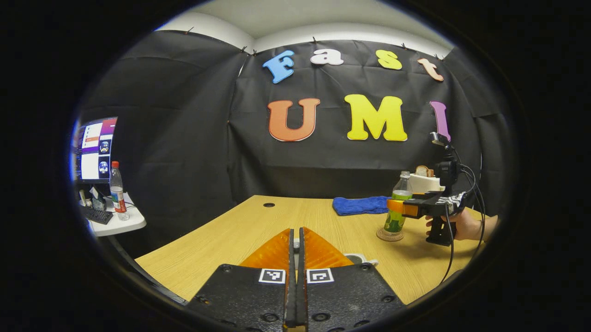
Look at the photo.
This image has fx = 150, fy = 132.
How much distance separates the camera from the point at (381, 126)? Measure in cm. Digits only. 66.5
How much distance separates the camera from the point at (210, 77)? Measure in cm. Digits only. 68.9
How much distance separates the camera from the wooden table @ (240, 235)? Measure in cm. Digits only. 35.4
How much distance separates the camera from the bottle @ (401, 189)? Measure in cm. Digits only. 30.4
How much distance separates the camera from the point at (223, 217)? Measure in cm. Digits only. 45.9
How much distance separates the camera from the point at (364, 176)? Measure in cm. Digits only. 69.9
